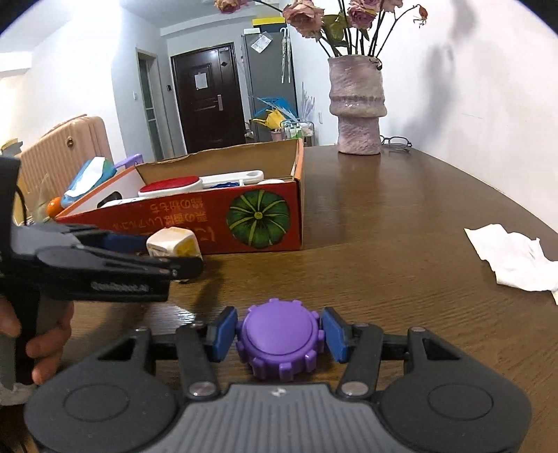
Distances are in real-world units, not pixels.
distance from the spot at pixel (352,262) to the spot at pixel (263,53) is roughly 3129 mm
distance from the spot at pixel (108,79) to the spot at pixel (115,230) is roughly 2962 mm
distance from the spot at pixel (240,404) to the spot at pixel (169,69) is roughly 5239 mm
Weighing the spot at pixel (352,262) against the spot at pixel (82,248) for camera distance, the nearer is the spot at pixel (82,248).
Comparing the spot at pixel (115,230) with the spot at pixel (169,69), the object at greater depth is the spot at pixel (169,69).
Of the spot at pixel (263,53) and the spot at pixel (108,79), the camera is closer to the spot at pixel (108,79).
